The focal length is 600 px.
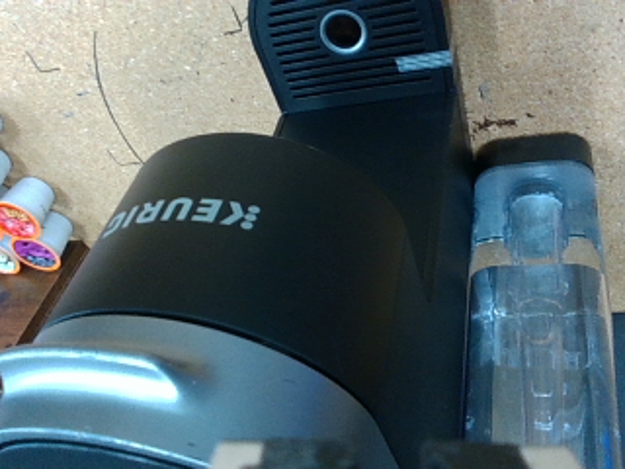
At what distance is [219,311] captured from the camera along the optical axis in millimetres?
160

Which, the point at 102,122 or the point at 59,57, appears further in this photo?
the point at 102,122

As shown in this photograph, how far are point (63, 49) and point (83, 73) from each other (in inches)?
0.84

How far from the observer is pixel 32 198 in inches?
21.88

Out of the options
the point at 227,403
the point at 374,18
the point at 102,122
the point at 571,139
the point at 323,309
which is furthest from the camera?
the point at 102,122

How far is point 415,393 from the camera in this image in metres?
0.219

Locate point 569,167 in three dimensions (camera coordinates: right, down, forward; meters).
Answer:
(0.162, -0.044, 0.395)

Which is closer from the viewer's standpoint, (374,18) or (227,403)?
(227,403)

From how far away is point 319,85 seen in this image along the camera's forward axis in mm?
388

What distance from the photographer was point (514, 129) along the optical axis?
1.375 feet

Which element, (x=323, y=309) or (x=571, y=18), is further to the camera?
(x=571, y=18)

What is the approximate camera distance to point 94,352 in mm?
140

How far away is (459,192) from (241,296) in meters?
0.228

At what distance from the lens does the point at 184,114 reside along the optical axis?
1.549 ft

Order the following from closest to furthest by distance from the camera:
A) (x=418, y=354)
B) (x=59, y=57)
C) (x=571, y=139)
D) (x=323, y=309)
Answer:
(x=323, y=309)
(x=418, y=354)
(x=571, y=139)
(x=59, y=57)

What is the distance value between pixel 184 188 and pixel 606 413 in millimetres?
236

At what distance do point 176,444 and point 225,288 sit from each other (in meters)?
0.044

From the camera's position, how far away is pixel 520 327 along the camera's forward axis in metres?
0.344

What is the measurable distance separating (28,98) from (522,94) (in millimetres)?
388

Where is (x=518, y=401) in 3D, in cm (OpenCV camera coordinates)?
(10.2, 8.7, 31.2)

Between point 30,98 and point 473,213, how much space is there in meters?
0.368

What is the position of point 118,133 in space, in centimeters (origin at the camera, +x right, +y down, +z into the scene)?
(-17.2, -8.4, 50.5)

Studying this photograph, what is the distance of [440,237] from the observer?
296 mm
